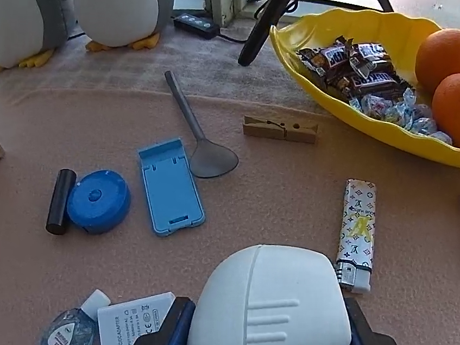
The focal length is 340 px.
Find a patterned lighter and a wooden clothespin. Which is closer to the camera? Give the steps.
Patterned lighter: at (358, 232), depth ~ 21.5 cm
Wooden clothespin: at (280, 129), depth ~ 26.1 cm
Comparison: 21.5 < 26.1
Answer: patterned lighter
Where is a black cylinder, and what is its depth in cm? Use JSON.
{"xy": [60, 202], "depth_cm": 22.0}
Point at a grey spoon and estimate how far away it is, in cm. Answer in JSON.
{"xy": [200, 140], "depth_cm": 25.9}
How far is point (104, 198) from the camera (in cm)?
22.3
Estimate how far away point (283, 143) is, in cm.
26.8
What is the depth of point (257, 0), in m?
0.369
